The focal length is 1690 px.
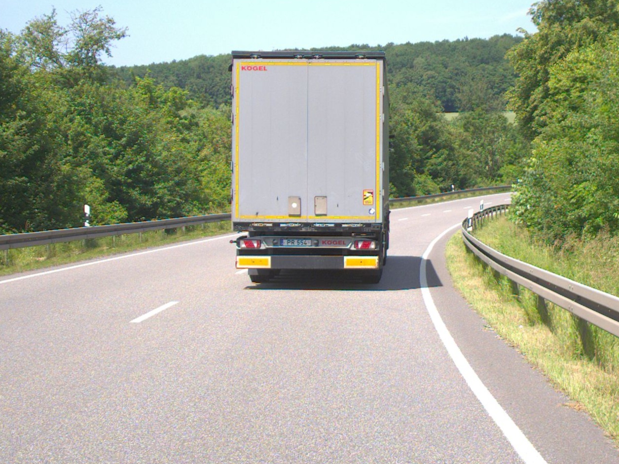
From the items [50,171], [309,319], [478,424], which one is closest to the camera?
[478,424]

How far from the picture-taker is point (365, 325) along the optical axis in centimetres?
2069

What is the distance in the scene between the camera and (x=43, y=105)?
47.7 meters

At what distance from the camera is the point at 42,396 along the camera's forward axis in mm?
13190

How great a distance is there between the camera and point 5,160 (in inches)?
1813

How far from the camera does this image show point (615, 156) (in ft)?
111

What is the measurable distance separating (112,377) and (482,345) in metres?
4.85

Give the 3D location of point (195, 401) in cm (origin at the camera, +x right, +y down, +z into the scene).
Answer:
(-87, 128, 1289)

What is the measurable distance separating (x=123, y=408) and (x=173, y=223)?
41.9 metres

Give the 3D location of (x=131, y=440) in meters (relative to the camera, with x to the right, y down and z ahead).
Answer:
(-1.13, 1.32, 10.76)

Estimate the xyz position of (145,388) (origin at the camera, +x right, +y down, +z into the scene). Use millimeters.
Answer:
(-1320, 1259, 13651)

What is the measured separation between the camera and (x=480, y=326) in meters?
20.5

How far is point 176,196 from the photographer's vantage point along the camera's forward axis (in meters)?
62.9

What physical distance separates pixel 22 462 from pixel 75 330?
31.8ft

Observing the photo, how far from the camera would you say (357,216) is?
27.1 m

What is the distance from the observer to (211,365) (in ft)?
51.1

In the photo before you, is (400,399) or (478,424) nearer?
(478,424)

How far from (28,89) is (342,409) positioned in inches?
1436

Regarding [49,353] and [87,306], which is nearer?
[49,353]

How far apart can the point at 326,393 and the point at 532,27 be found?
2382 inches

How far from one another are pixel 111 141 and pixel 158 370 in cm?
4467

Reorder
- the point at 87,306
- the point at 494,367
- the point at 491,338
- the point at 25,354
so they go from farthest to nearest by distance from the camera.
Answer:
1. the point at 87,306
2. the point at 491,338
3. the point at 25,354
4. the point at 494,367

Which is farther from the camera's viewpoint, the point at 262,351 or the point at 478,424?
the point at 262,351
